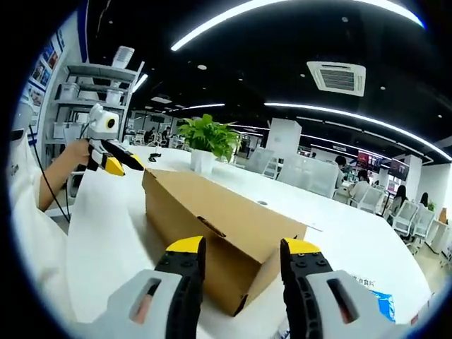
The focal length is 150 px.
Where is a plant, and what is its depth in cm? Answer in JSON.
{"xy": [205, 134], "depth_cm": 77.1}
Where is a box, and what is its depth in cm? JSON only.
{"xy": [187, 206], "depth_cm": 16.5}
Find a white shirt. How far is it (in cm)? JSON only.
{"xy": [358, 191], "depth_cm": 189.9}
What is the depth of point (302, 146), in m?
5.184
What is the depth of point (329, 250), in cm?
28.3
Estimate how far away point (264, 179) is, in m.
1.099
